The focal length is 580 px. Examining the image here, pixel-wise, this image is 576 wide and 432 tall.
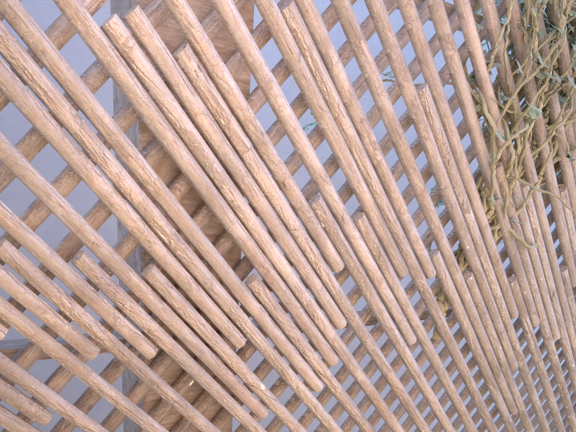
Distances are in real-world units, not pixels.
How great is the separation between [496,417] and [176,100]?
393 centimetres

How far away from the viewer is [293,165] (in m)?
1.44

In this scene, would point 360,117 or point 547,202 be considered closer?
point 360,117

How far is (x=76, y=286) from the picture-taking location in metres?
1.09

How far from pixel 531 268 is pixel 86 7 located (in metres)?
1.51

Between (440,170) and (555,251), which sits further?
(555,251)

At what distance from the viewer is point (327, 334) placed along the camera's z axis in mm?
1487

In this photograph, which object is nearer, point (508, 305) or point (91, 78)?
point (91, 78)

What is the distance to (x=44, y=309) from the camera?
1.06 meters

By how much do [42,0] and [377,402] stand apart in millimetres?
1920

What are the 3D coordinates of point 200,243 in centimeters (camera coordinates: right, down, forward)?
(-18, 6, 124)

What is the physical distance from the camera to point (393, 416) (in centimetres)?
169

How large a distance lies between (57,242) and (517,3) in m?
1.86

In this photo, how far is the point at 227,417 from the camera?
4.56ft

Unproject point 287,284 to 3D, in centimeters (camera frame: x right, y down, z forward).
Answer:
(0, 16, 141)

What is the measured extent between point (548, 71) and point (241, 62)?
982mm

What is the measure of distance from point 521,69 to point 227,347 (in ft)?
3.45

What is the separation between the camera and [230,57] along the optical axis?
134cm

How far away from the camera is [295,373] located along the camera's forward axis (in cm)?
144

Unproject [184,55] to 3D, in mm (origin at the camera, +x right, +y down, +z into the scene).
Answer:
(-184, -263, 1199)

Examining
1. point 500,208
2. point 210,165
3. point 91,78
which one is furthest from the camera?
point 500,208

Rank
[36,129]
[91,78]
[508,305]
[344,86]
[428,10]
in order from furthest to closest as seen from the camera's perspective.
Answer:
[508,305] > [428,10] > [344,86] > [91,78] > [36,129]

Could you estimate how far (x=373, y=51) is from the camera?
3.29 metres
